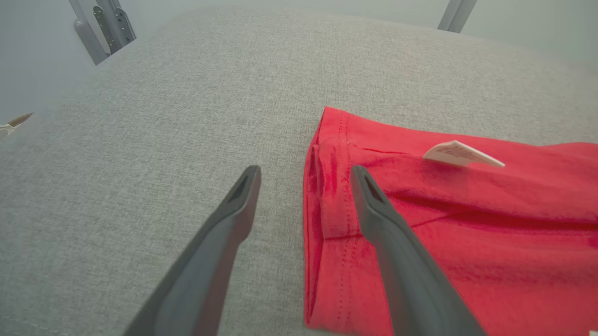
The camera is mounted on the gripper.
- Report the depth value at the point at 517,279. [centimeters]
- ~11.6 cm
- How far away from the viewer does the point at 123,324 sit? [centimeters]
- ~10.7 cm
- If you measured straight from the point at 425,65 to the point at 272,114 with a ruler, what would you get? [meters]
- ~0.190 m
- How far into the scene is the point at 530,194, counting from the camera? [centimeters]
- ~12.4 cm
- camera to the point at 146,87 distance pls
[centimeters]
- ~20.5 cm
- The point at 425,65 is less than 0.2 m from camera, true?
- Nope
